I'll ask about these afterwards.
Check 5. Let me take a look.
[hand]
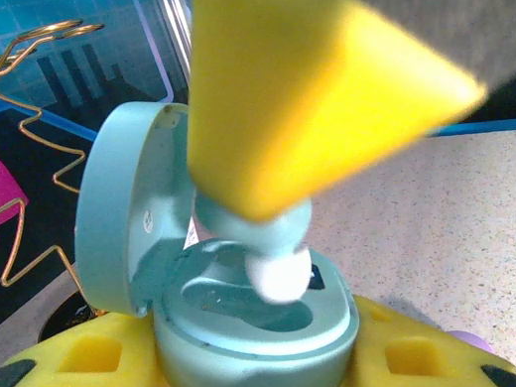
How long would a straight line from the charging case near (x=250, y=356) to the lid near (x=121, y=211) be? 2.8 cm
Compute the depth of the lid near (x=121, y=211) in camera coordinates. 5.4 cm
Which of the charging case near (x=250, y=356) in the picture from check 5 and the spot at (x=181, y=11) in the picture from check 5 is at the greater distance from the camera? the spot at (x=181, y=11) in the picture from check 5
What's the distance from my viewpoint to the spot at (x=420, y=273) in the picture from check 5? 38.2 cm
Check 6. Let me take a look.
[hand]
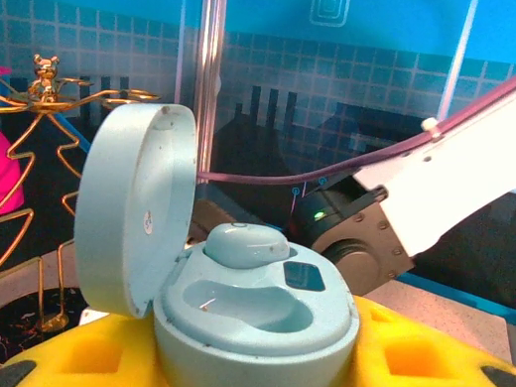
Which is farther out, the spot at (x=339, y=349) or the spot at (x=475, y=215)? the spot at (x=475, y=215)
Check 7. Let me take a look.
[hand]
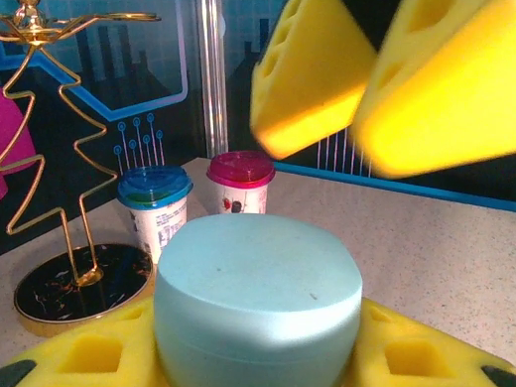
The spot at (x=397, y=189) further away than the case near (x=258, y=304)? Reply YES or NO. YES
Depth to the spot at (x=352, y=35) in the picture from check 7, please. 13.4 cm
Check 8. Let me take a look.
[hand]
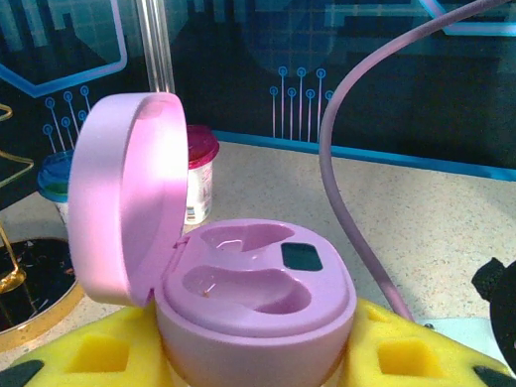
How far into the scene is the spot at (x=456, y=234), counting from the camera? 47.6 cm
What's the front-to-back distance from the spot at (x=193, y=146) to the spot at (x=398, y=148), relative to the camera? 23.1 cm
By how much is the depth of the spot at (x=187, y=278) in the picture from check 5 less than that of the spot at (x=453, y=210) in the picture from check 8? 45.1 cm
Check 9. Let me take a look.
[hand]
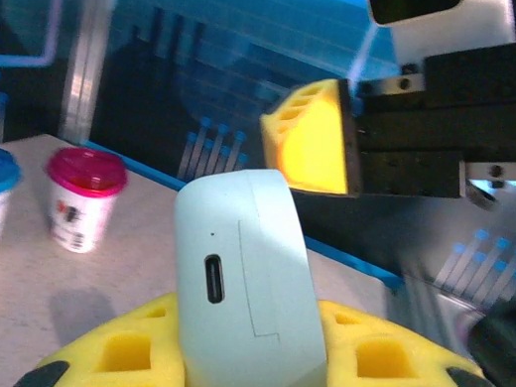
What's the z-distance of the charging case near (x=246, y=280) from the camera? 6.8 cm
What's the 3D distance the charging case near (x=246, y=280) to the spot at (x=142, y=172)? 75.5 cm
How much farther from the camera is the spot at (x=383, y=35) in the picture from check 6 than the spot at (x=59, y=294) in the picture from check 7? 27.8 cm
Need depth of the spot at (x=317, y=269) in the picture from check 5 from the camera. 8.4 cm
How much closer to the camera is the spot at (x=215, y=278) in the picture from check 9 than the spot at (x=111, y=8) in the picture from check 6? 55.8 cm
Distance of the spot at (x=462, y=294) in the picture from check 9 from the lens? 72.2 cm
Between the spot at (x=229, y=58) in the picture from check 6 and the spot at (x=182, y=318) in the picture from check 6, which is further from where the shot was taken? the spot at (x=229, y=58) in the picture from check 6
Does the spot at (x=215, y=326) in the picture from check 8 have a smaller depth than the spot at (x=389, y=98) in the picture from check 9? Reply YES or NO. YES
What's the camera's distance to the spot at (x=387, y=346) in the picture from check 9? 7.1 cm
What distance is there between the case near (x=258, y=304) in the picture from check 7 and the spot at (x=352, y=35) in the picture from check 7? 10.9 cm
